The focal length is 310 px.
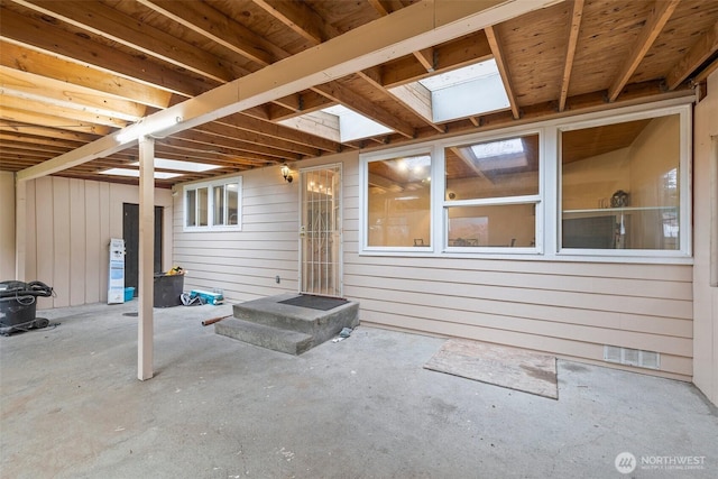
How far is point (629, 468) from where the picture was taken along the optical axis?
1.79 meters

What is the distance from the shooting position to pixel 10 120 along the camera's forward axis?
324 centimetres

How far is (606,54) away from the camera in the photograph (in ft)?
7.65

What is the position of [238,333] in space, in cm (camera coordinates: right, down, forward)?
(-158, 124, 403)

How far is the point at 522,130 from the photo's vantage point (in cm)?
347

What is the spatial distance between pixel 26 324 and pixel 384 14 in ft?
20.1

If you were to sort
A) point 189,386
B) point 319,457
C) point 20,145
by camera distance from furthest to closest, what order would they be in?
point 20,145 → point 189,386 → point 319,457

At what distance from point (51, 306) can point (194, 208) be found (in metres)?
3.17

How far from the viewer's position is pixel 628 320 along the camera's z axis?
301 cm

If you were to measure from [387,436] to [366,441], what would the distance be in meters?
0.15

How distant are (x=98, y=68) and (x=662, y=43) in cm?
422

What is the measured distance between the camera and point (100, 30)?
72.5 inches

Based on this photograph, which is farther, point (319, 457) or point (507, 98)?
point (507, 98)

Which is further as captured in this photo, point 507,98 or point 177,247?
point 177,247

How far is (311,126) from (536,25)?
254 centimetres

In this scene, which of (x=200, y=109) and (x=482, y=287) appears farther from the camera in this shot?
(x=482, y=287)

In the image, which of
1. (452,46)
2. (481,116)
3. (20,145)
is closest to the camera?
(452,46)

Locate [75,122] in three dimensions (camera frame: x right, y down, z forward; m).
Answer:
(-3.12, -1.28, 3.38)

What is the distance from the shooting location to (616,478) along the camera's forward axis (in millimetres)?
1722

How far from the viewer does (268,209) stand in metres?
5.77

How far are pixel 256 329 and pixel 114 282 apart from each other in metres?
4.45

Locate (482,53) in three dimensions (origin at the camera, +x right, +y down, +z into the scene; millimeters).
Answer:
(869, -1306, 2150)

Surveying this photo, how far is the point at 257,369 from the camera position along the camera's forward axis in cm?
313
